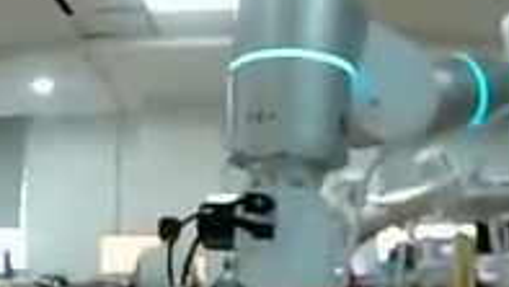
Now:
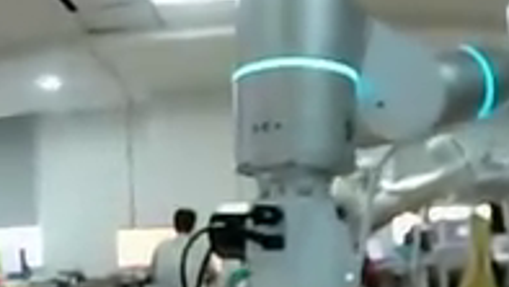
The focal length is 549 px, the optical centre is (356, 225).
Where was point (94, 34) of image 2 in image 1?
[89, 39]
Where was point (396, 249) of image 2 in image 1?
[380, 265]
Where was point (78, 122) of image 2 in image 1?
[69, 127]
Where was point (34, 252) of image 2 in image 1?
[18, 254]
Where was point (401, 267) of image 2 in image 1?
[384, 283]
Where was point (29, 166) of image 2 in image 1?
[18, 169]
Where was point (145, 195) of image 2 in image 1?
[132, 202]
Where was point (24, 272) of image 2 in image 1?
[7, 274]
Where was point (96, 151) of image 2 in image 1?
[85, 156]
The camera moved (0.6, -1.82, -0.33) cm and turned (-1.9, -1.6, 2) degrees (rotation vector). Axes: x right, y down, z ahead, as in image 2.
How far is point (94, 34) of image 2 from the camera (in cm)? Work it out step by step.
Match in image 1: (89, 39)
Lens distortion: too large to triangulate
Depth by eye ≈ 352.3 cm
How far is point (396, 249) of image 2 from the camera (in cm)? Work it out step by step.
Match in image 1: (380, 265)
Lens distortion: small
Without the rotation = (380, 265) rotated by (1.9, 1.6, -2) degrees = (396, 246)
Disparity in y = 246 − 249 = -3 px, too small to triangulate
Depth by eye ≈ 480.8 cm
